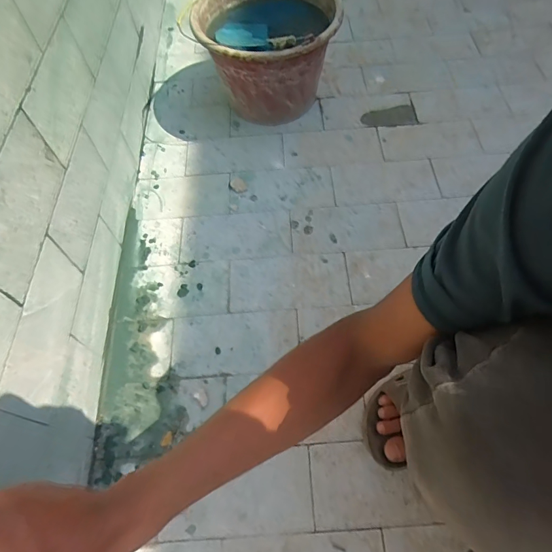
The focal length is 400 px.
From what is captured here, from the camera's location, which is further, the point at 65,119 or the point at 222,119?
the point at 222,119

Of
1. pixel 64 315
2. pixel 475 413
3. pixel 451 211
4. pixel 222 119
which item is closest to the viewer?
pixel 475 413

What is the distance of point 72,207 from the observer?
54.9cm

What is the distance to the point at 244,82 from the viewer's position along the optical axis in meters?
0.737

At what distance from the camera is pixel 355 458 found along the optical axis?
0.549 metres

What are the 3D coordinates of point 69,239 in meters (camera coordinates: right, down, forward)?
(-0.276, -0.050, 0.533)

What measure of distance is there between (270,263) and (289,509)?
0.362 metres

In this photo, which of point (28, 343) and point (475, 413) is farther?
point (28, 343)

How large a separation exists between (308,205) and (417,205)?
0.674 ft

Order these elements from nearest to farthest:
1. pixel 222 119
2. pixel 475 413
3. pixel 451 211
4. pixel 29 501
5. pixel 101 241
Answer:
pixel 475 413, pixel 29 501, pixel 101 241, pixel 451 211, pixel 222 119

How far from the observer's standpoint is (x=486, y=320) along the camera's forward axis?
0.249 metres

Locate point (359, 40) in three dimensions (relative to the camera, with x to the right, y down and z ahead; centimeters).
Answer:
(20.4, -57.6, 94.6)

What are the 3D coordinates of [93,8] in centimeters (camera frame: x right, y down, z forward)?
(-29.8, -43.7, 63.6)

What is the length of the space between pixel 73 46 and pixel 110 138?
15.2cm

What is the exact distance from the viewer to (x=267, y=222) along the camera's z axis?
0.732 meters

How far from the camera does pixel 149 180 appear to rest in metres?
0.791

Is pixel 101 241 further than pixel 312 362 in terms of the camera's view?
Yes

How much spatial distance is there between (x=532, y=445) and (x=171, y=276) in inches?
23.50

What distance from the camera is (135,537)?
11.36 inches

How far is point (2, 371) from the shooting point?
40.0cm

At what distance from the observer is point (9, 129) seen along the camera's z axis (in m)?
0.423

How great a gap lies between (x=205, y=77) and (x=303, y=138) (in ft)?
1.013

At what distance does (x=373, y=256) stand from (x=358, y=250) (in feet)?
0.090
